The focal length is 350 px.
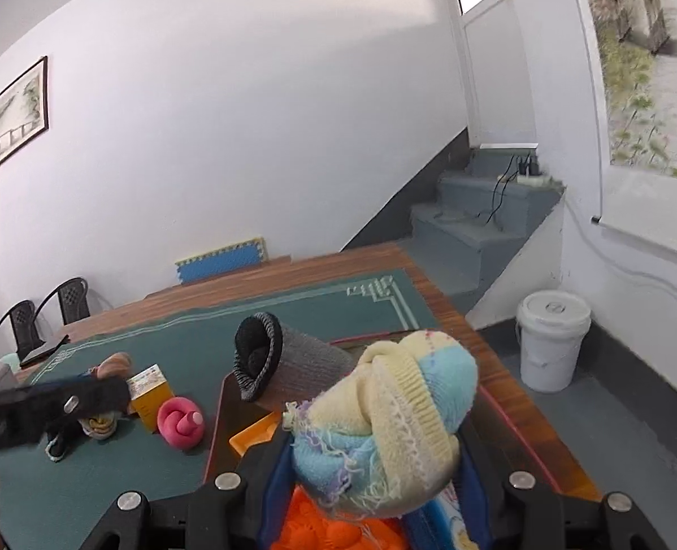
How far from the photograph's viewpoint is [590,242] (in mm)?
1075

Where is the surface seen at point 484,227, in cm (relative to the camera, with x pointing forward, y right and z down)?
(148.7, 65.8, -23.3)

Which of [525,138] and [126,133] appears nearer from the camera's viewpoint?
[525,138]

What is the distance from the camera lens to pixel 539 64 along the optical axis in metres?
1.109

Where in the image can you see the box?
(214, 437)

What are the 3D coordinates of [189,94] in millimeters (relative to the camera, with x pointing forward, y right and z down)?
(1752, -908, -1111)

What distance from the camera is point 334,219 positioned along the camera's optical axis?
6.967ft

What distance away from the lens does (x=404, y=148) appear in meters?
2.023

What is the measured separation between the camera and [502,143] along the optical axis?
1707mm

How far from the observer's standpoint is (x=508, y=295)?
137.3 cm

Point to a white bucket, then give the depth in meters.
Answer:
(553, 341), 1.098 meters

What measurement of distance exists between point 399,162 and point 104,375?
2.012 m

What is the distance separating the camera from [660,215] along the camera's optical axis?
0.696 metres

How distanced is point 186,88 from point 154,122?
0.912ft

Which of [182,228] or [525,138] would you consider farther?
[182,228]

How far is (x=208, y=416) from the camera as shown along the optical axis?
0.314 m

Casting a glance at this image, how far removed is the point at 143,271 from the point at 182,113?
3.391ft

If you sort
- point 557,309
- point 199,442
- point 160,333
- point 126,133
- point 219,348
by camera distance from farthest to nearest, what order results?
1. point 126,133
2. point 557,309
3. point 160,333
4. point 219,348
5. point 199,442

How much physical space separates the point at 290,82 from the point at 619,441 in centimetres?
235.5
